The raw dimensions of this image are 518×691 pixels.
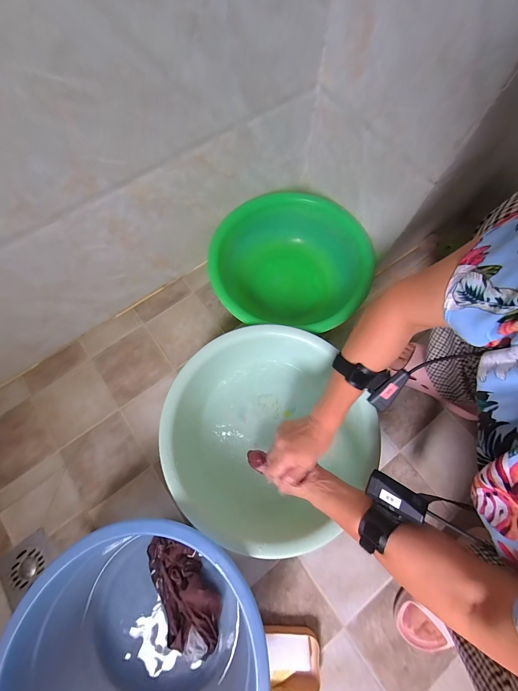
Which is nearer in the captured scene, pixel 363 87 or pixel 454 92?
pixel 454 92

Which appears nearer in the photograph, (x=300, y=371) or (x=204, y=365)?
(x=204, y=365)

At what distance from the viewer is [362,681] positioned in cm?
46.1

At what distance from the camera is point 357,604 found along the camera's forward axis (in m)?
0.493

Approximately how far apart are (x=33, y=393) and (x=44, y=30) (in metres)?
0.623

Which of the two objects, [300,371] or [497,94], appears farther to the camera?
[300,371]

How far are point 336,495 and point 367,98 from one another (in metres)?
0.624

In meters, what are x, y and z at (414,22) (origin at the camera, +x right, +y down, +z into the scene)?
(0.190, -0.394, 0.321)

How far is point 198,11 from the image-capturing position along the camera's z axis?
326mm

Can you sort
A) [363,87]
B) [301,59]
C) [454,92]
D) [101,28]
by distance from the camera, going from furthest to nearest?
[301,59], [363,87], [454,92], [101,28]

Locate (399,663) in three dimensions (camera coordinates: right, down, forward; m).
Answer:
(0.251, 0.566, 0.468)

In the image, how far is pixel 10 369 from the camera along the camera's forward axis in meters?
0.614

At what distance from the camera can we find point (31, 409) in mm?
602

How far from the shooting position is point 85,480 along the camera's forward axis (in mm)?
558

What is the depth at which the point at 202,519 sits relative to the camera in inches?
16.69

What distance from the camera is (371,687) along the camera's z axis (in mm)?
459

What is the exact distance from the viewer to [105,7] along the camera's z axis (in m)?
0.279

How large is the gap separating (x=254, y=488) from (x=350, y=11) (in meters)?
0.766

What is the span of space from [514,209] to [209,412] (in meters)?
0.550

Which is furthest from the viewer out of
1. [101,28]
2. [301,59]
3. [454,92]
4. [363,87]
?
[301,59]

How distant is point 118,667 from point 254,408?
505 millimetres

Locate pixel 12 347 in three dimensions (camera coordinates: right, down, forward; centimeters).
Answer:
(-52.7, 0.4, 56.4)

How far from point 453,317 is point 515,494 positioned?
0.176m
